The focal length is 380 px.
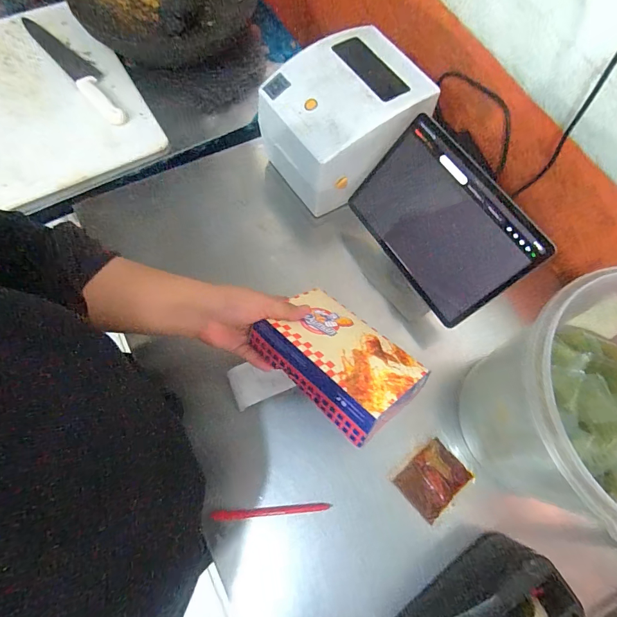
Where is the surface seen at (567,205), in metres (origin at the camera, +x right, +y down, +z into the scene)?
(0.382, -0.151, 0.555)

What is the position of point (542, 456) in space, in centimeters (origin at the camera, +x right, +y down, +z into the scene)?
(26.8, 16.9, 43.0)

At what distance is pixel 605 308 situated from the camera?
437 millimetres

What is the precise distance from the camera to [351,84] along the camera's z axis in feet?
1.735

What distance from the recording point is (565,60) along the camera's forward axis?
19.20 inches

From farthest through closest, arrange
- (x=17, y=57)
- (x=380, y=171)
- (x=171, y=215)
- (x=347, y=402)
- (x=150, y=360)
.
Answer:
(x=17, y=57) > (x=171, y=215) > (x=380, y=171) > (x=150, y=360) > (x=347, y=402)

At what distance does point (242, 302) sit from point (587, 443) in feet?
1.439

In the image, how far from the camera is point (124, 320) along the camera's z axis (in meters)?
0.369

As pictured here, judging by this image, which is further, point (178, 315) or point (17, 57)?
point (17, 57)

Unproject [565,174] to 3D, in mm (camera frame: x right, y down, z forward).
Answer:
(362, -189, 530)

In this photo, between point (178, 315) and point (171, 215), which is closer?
point (178, 315)

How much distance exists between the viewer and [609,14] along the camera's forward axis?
1.400ft

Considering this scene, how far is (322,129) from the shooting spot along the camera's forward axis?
516mm

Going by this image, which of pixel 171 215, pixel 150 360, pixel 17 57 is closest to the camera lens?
pixel 150 360

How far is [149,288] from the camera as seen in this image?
0.369 m

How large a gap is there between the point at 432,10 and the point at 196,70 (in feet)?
1.449

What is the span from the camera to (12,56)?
73.2 centimetres

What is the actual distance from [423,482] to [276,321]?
30.2cm

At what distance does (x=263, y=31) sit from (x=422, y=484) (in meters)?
0.906

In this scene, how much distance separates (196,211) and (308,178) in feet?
0.628

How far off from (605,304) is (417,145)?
0.304m

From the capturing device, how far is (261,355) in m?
0.439

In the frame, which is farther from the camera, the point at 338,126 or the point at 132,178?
the point at 132,178
